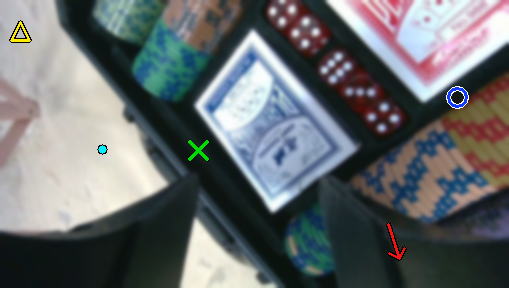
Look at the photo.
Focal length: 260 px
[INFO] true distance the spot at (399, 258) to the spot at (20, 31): 39.3 cm
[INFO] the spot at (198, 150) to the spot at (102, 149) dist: 16.7 cm
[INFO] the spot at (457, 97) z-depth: 11.9 cm
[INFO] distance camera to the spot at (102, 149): 27.6 cm
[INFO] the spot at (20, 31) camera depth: 27.9 cm
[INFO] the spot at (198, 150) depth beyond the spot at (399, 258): 10.7 cm
